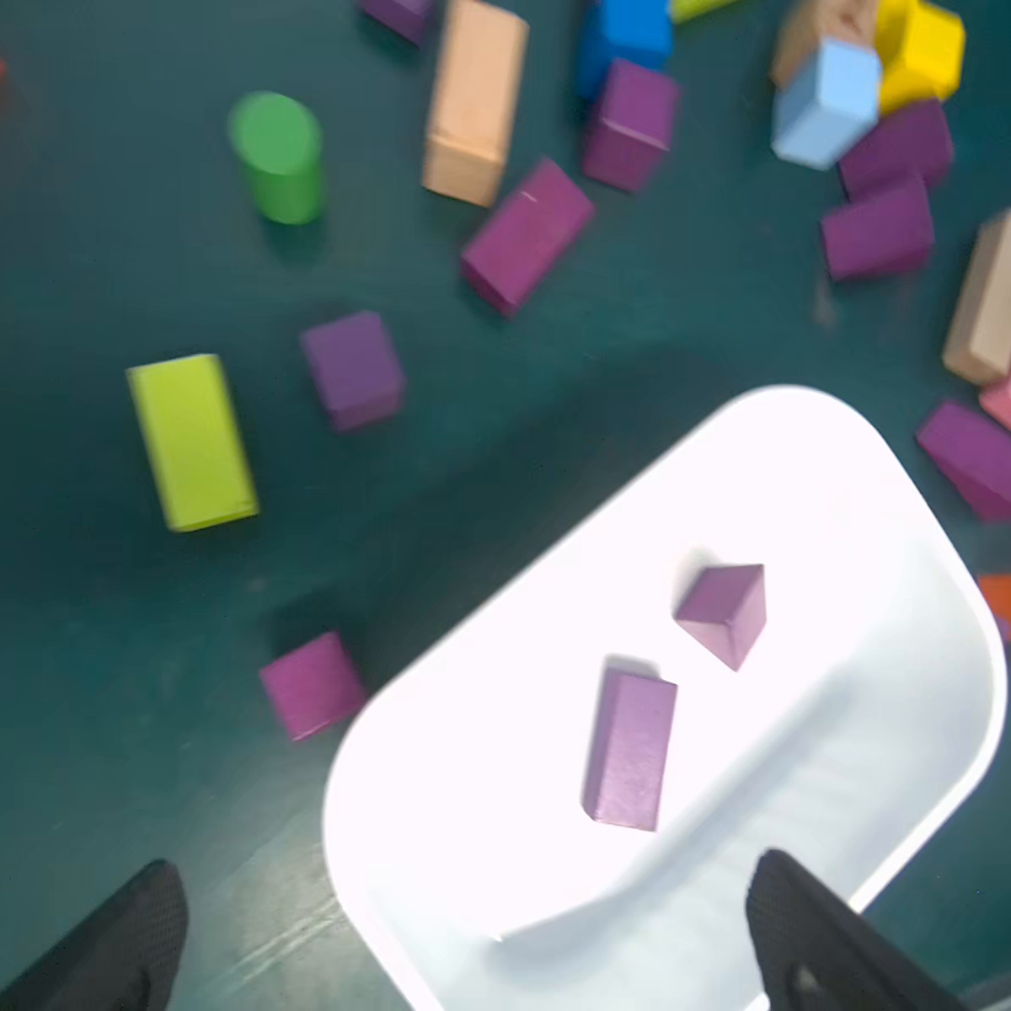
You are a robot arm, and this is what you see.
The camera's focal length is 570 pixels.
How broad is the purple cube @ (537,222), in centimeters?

about 3 cm

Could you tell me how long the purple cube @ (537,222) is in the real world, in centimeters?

about 6 cm

